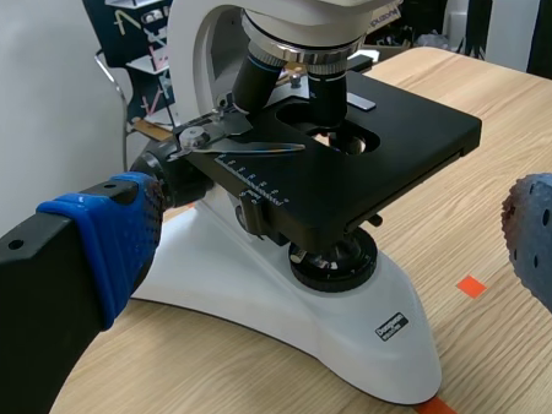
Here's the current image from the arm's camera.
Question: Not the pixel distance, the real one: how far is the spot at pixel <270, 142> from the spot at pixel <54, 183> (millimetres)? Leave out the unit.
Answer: 1361

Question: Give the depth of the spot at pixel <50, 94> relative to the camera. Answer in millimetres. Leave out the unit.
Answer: 1391

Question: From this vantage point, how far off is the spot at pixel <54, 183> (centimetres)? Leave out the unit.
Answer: 147.1

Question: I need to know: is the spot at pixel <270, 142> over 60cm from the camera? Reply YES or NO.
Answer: NO

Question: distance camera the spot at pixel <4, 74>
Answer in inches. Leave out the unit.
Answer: 48.9

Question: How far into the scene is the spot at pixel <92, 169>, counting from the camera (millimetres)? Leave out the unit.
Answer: 1610

